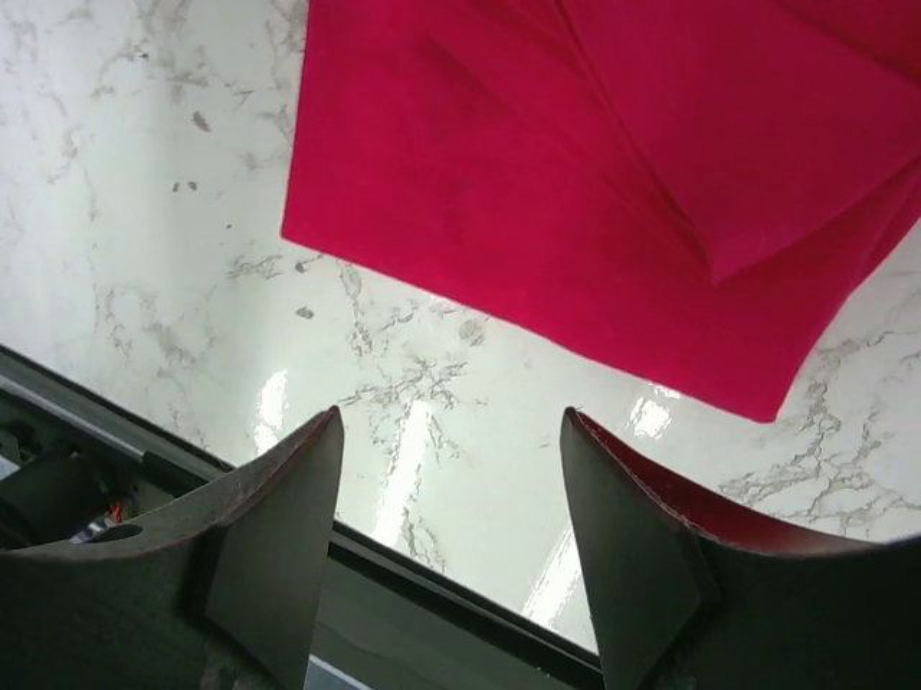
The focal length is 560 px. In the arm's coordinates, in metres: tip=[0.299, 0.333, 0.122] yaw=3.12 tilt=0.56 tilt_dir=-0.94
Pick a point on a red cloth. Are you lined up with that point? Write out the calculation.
Red cloth: pixel (659, 183)
Where the gripper would land: (534, 307)
Offset right in the picture ≈ 0.042 m
Offset up in the picture ≈ 0.052 m
Picture right, in the arm's axes = (cos(yaw), sin(yaw)) = (cos(3.12), sin(3.12)) = (-1.000, 0.022)
Picture up, in the arm's axes = (-sin(yaw), cos(yaw)) = (-0.022, -1.000)
Move = offset right × picture right + offset up × picture up = 0.042 × (-1.000, 0.022) + 0.052 × (-0.022, -1.000) = (-0.043, -0.051) m
New position = tip + move = (0.299, 0.333) + (-0.043, -0.051) = (0.256, 0.282) m
Length of the move = √((-0.043)² + (-0.051)²) = 0.067 m
Lined up (within 0.02 m)? 0.067 ≥ 0.02, so no
